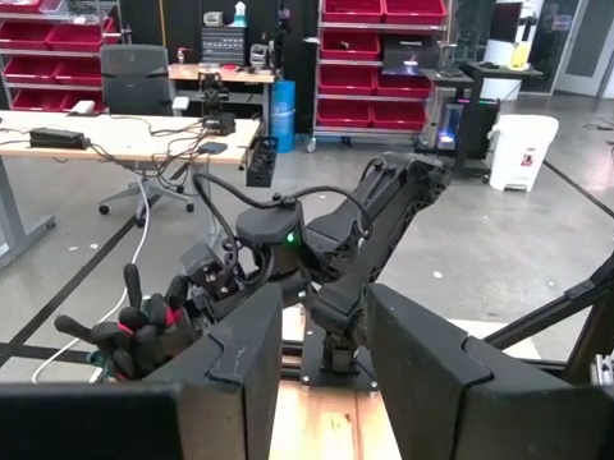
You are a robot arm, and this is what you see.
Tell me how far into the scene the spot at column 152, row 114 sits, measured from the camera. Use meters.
2.9m
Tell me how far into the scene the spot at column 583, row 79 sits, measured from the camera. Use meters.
5.5m
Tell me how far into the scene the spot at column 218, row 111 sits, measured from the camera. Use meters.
2.3m
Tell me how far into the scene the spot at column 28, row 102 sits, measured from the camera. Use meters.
4.4m
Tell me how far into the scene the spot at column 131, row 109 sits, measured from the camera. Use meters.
2.9m
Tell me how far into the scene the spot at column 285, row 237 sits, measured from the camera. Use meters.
0.4m
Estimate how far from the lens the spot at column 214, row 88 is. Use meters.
2.2m
